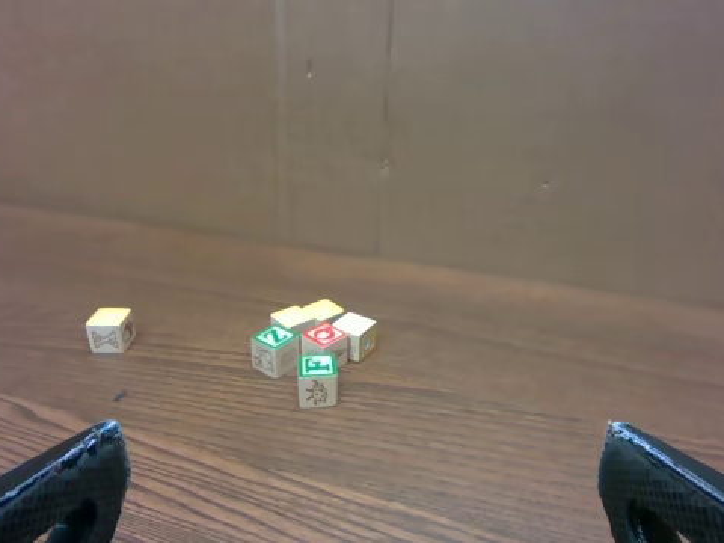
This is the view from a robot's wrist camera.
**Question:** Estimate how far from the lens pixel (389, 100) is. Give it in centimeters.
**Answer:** Roughly 57.1 centimeters from the viewpoint.

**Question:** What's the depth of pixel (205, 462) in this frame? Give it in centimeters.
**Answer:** It's 33.2 centimeters away.

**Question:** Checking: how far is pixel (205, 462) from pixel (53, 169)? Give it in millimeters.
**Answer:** They're about 654 millimeters apart.

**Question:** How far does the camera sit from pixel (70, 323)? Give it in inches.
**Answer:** The depth is 18.9 inches.

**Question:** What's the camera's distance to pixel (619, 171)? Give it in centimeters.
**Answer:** Roughly 52.8 centimeters from the viewpoint.

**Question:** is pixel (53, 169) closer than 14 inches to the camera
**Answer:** no

